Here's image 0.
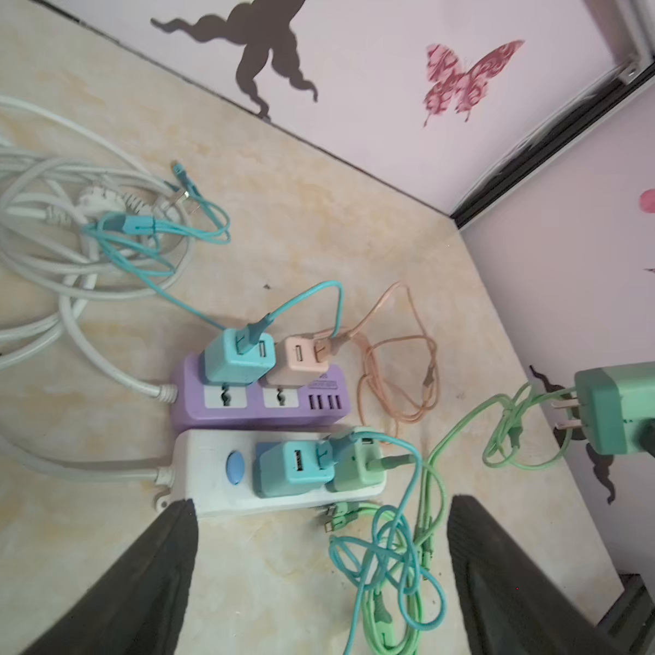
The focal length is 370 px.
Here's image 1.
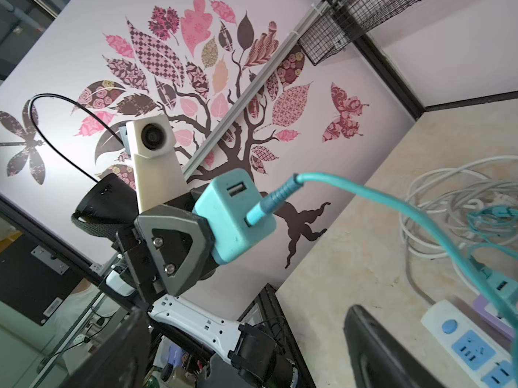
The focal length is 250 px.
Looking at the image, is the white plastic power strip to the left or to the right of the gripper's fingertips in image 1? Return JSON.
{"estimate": "right"}
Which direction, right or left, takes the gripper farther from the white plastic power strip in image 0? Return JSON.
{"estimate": "right"}
